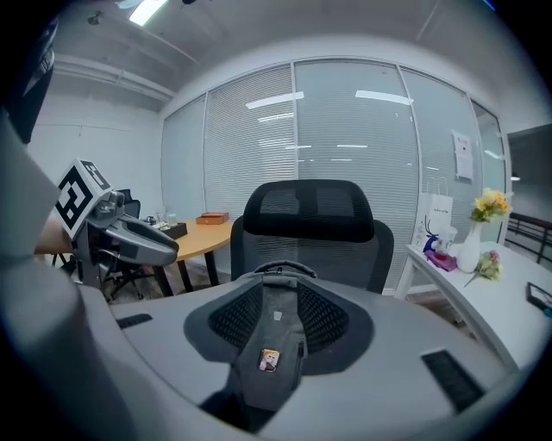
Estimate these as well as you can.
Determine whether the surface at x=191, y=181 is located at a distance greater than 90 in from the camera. no
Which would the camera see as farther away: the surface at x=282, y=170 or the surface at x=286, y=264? surface at x=282, y=170
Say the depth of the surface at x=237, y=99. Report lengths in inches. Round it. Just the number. 45
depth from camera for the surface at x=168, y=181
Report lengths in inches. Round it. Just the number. 66
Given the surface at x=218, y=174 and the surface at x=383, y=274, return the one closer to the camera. surface at x=383, y=274
